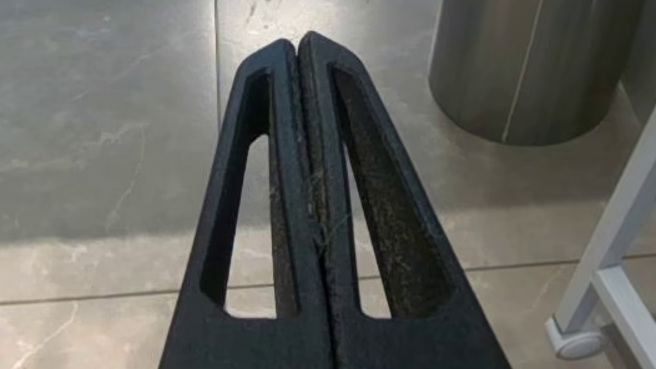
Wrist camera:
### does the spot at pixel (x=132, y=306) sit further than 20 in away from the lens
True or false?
True

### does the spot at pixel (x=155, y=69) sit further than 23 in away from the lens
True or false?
True

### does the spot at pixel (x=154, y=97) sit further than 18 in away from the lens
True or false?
True

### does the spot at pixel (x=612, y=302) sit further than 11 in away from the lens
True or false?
True

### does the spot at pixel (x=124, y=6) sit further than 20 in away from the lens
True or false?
True

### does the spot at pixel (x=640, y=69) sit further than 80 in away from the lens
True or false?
False

